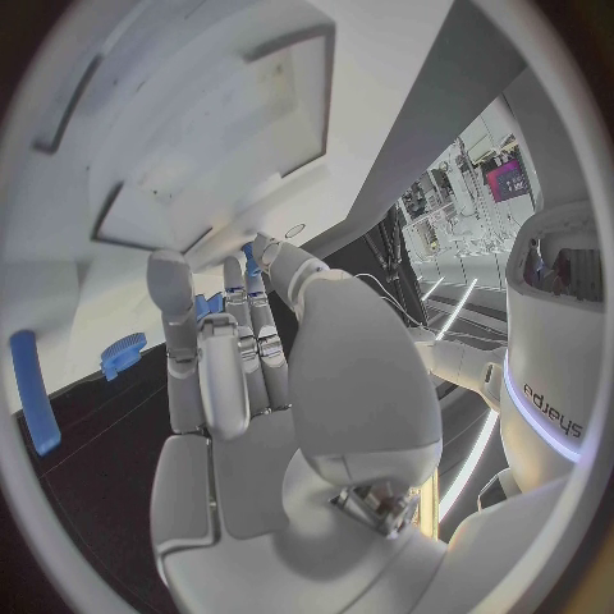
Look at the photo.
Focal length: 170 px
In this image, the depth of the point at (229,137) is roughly 3.3 centimeters.
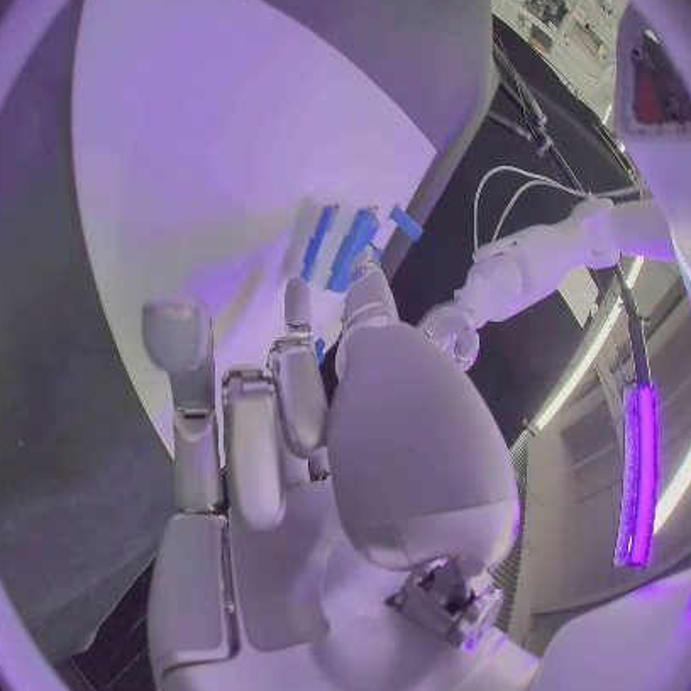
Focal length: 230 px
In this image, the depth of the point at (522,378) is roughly 93.2 centimeters.
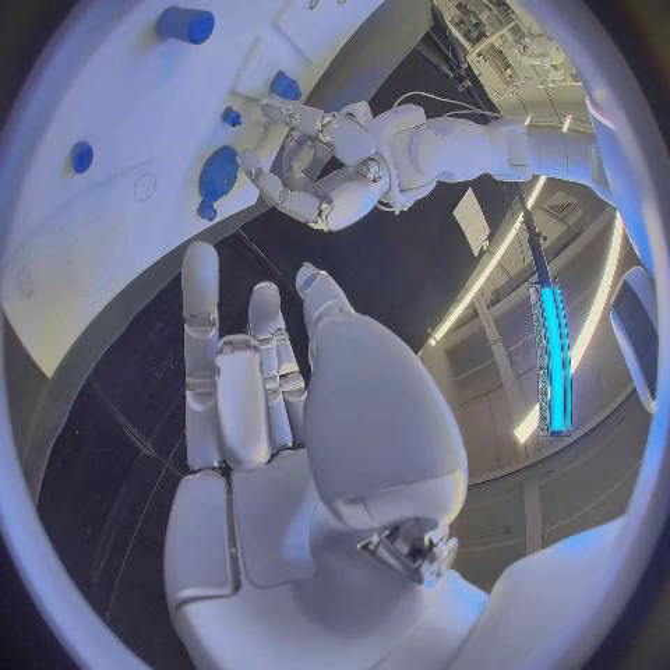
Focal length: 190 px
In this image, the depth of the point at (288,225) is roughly 88.4 centimeters.
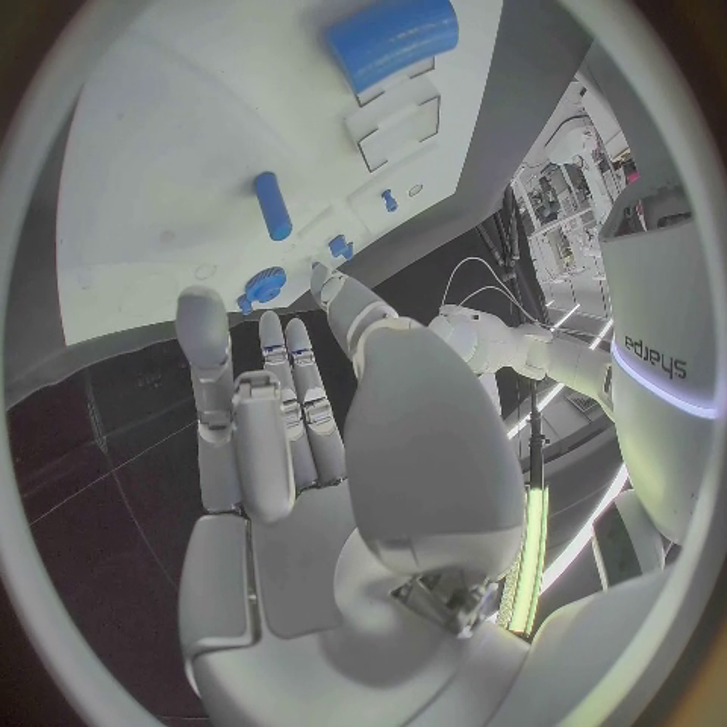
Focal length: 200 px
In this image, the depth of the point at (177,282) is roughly 15.1 centimeters.
